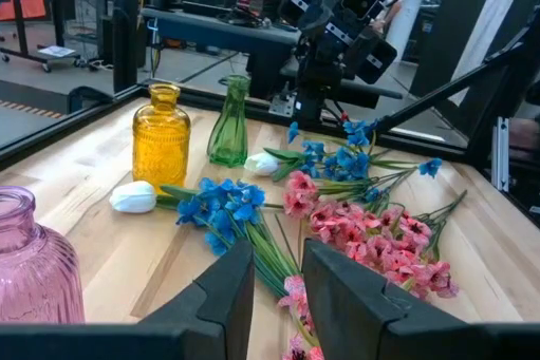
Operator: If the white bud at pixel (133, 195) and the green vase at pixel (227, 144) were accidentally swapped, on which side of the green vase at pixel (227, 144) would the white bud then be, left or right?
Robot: Right.
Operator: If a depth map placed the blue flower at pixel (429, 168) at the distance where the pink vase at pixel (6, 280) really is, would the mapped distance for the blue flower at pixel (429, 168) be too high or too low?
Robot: Too low.
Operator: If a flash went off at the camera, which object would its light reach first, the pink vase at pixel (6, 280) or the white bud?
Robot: The pink vase.
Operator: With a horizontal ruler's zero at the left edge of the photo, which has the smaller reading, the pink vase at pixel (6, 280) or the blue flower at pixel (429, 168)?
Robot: The pink vase.
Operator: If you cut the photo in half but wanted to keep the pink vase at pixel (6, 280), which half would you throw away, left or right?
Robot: Right.
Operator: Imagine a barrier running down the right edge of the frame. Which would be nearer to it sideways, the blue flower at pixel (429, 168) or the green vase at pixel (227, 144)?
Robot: The blue flower.
